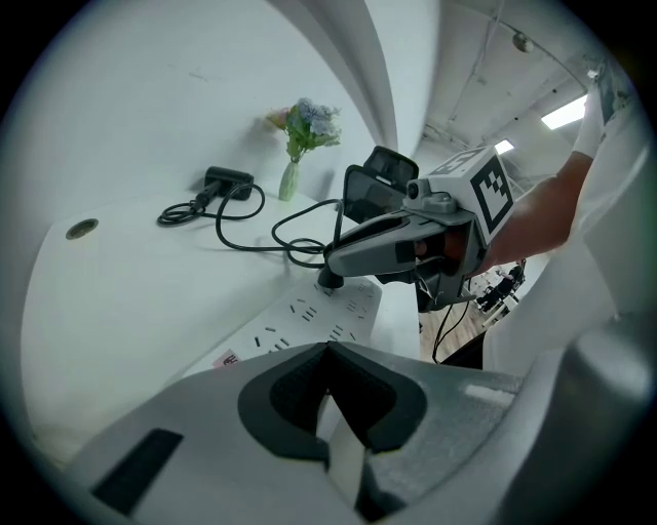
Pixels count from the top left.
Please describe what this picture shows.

A wide-angle view from a gripper shows a white table with a power strip, a black adapter with its cable and a vase of flowers, while a person's arm operates a second gripper bearing a black-and-white marker.

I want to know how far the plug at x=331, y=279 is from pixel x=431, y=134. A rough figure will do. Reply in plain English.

They're about 572 cm apart.

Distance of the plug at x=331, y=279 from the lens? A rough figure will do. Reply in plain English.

16 cm.

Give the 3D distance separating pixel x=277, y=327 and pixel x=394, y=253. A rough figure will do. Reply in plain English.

Looks like 11 cm.

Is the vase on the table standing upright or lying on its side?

The vase is standing upright.

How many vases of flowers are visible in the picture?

There is one vase of flowers visible.

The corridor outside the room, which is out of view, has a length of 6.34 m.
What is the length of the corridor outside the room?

The corridor outside the room is 6.34 m long.

